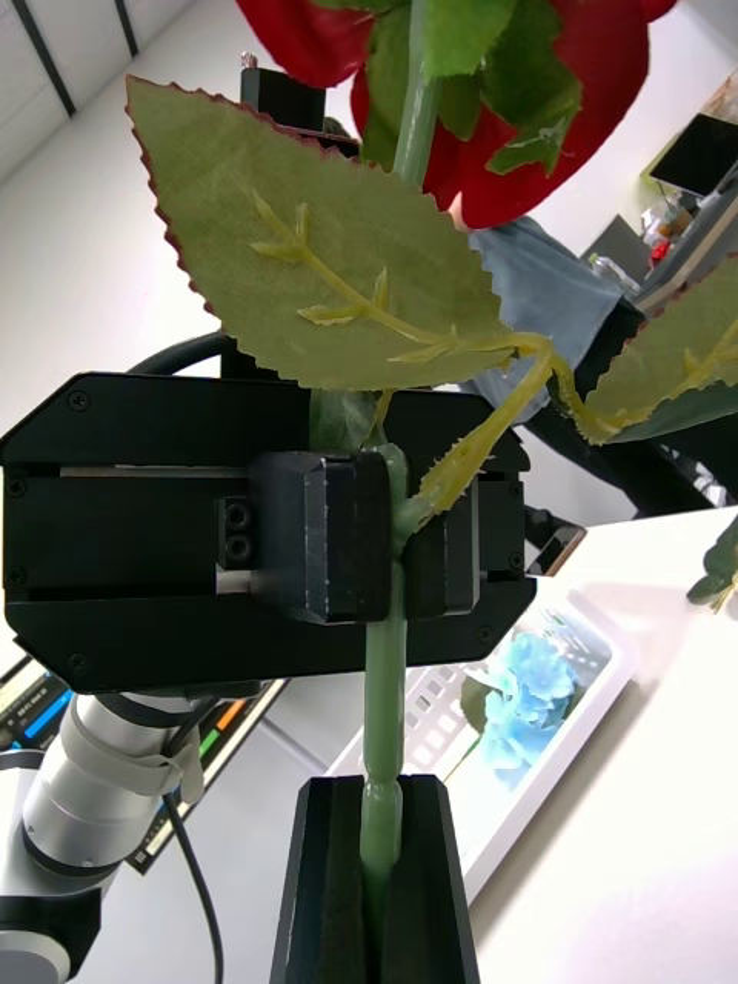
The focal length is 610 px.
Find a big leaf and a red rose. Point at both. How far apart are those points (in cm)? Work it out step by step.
Big leaf: pixel (308, 265), depth ≈ 7.7 cm
Red rose: pixel (288, 33), depth ≈ 11.7 cm
Difference across the image ≈ 6.1 cm
Depth difference = 11.7 − 7.7 = 4.0 cm
Straight-line distance = √(difference across the image² + depth difference²) = √(6.1² + 4.0²) = 7.3 cm
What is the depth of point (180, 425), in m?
0.127
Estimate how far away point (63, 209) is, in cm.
225.3
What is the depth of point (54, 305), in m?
2.198
